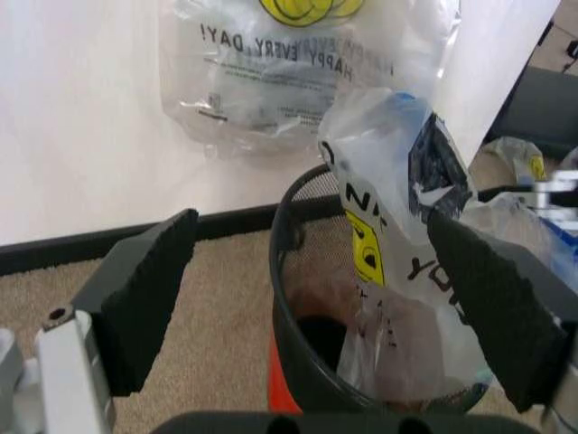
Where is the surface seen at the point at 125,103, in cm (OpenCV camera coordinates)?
(-23.0, -12.2, 41.0)

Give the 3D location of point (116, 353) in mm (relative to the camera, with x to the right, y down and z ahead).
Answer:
(-45, 26, 76)

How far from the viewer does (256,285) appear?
22.44 inches

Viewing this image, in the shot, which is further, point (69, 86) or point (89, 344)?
point (69, 86)

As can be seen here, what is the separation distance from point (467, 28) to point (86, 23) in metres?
0.587

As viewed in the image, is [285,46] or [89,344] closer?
[89,344]

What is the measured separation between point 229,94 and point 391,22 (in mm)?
209

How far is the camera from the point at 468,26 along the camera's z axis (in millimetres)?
513

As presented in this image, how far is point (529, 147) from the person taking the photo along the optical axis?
854 mm

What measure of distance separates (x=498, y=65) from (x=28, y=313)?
0.928 metres

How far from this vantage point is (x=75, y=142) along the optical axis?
0.419 m

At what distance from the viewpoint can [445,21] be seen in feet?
1.077

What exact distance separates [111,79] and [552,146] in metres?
1.181

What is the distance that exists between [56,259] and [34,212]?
8.6cm

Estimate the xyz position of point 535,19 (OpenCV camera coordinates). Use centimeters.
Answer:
(46.6, -28.3, 55.4)

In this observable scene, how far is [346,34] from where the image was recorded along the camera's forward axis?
1.286 ft

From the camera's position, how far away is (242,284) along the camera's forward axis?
567mm

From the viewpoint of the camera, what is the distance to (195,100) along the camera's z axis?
37.4 cm

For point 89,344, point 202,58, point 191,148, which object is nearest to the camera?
point 89,344

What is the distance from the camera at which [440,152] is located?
0.784ft

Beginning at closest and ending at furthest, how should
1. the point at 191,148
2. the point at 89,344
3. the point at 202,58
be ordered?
the point at 89,344 < the point at 202,58 < the point at 191,148

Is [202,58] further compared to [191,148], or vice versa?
[191,148]

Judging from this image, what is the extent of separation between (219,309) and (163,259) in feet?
1.501
